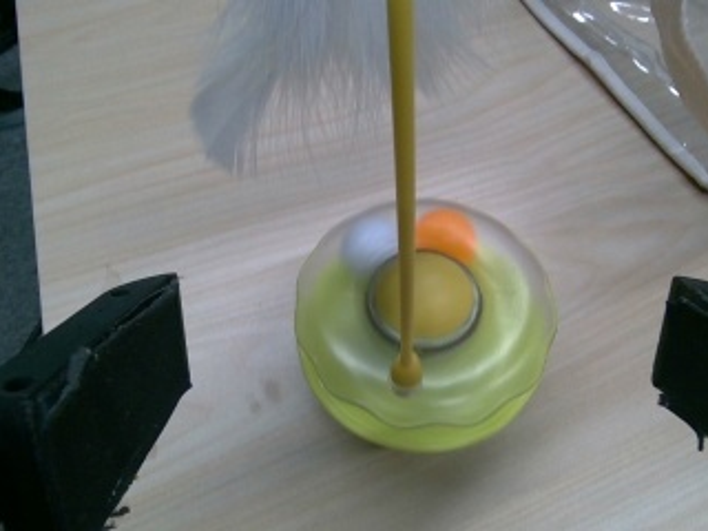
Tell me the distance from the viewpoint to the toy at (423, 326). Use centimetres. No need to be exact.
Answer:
15
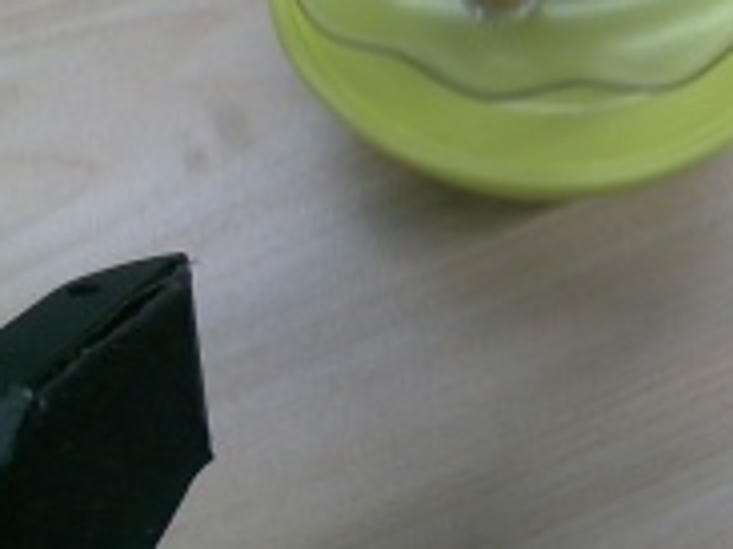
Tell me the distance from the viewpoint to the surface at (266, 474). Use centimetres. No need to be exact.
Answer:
15
